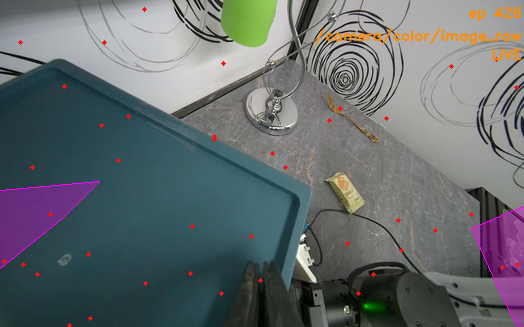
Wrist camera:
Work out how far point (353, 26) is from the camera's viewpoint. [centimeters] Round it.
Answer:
approx. 55 cm
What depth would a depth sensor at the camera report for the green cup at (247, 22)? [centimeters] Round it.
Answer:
approx. 28 cm
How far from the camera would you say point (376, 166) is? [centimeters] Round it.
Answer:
approx. 49 cm
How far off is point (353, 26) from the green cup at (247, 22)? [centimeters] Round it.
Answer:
approx. 45 cm
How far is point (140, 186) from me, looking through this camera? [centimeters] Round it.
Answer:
approx. 11 cm
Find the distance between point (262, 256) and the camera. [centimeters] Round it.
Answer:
approx. 10 cm
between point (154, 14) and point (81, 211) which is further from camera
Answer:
point (154, 14)
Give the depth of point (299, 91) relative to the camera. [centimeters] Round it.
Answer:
approx. 57 cm
